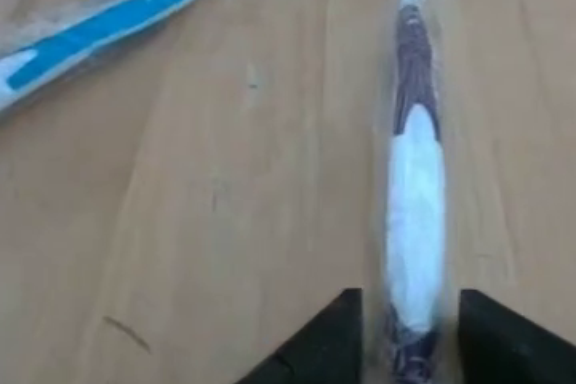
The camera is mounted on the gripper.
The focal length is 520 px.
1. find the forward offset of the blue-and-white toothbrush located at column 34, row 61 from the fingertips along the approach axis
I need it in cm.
Approximately 5 centimeters
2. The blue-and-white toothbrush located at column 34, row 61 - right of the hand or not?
No
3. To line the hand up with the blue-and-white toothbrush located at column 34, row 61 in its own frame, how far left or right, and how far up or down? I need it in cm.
10 centimeters left and 5 centimeters up
